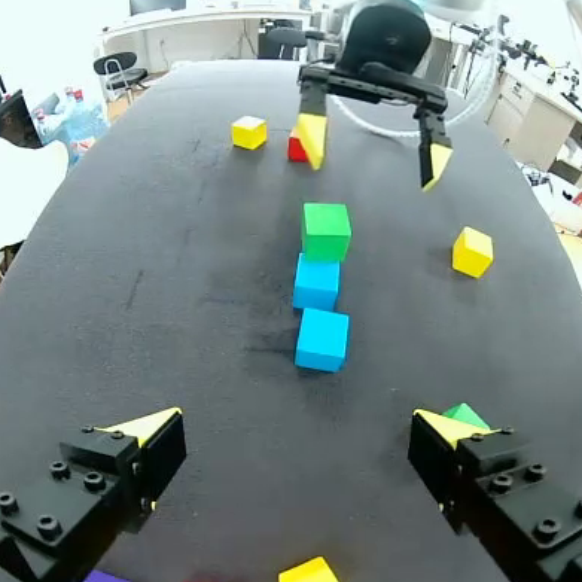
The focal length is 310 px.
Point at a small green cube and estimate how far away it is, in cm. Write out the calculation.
Location: (326, 225)
Edges: (326, 204), (326, 259)
Span in pixels = 259 − 204 = 55 px
Actual span ≈ 4.0 cm
Distance = focal length × actual span ÷ span in pixels = 310 × 4.0 ÷ 55 = 22.5 cm
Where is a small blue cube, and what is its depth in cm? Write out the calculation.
Location: (322, 337)
Edges: (318, 370), (328, 311)
Span in pixels = √((328 − 318)² + (370 − 311)²) = 60 px
Actual span ≈ 3.9 cm
Distance = focal length × actual span ÷ span in pixels = 310 × 3.9 ÷ 60 = 20.1 cm
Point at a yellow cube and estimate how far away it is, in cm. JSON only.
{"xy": [475, 247], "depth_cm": 24.6}
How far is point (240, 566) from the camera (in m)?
0.142
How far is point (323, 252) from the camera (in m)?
0.215
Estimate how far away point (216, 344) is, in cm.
22.1
